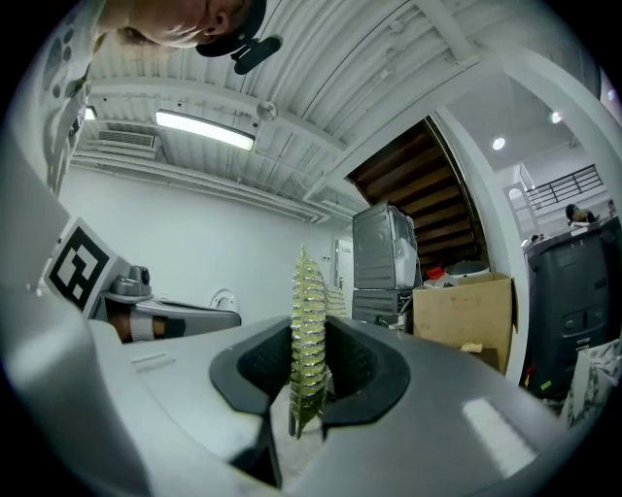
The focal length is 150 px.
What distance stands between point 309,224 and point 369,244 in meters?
1.916

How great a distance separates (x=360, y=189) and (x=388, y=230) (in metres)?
1.083

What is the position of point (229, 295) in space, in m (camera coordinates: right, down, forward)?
(-1.281, 0.782, 1.942)

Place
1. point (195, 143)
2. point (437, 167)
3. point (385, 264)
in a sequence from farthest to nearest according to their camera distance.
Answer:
point (195, 143) → point (437, 167) → point (385, 264)

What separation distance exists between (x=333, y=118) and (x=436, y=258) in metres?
2.609

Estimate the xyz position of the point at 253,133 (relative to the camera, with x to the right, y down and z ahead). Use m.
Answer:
(-0.784, -1.385, 1.507)

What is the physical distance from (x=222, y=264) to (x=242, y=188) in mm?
1218

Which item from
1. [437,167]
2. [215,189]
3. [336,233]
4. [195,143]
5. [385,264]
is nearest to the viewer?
[385,264]

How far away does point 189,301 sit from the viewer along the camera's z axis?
1.651 meters

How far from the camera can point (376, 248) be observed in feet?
4.287

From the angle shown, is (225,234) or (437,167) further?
(225,234)

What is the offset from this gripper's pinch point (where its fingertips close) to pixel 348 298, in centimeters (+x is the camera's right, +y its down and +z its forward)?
(76.2, 121.7, 310.4)

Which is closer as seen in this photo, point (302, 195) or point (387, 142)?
point (387, 142)

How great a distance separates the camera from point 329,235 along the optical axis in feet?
11.071

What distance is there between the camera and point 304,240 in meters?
2.988

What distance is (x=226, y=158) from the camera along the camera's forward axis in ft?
6.143

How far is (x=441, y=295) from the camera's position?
57.7 cm

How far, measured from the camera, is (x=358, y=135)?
4.766 ft

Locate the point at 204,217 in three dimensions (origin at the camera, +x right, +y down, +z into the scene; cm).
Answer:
(-179.3, -41.3, 202.2)

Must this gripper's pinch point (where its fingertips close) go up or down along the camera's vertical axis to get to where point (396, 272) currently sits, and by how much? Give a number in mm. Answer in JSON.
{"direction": "down", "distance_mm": 185}

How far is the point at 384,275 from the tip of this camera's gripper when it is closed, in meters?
1.251

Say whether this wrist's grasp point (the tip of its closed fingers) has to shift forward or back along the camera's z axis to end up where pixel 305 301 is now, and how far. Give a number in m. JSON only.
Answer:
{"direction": "back", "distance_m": 0.027}

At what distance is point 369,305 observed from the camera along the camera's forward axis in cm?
123.0

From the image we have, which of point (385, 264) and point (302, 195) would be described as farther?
point (302, 195)

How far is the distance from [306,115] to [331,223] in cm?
236.1

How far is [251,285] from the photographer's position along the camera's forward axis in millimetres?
2218

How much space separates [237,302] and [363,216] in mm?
2172
